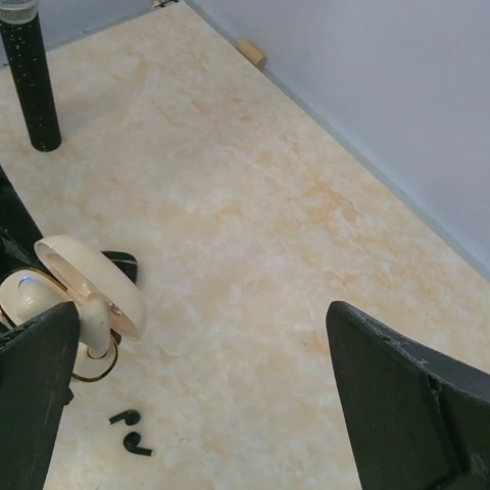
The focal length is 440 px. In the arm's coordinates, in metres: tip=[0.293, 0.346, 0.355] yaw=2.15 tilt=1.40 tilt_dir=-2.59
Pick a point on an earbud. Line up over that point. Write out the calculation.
Earbud: at (132, 439)
Going straight down, the gripper lands at: (147, 436)
Error right in the picture ~ -0.015 m
Error up in the picture ~ -0.005 m
Picture right, in the arm's axes = (cos(yaw), sin(yaw)) = (cos(2.15), sin(2.15)) = (-0.547, 0.837)
Picture up, in the arm's axes = (-sin(yaw), cos(yaw)) = (-0.837, -0.547)
Move = error right * picture right + error up * picture up = -0.015 * (-0.547, 0.837) + (-0.005) * (-0.837, -0.547) = (0.012, -0.010) m
Target = tip + move = (0.293, 0.346) + (0.012, -0.010) = (0.305, 0.336) m
Length of the move = sqrt(0.012**2 + (-0.010)**2) = 0.016 m
Lined up already (within 0.02 m)? 0.016 < 0.02, so yes
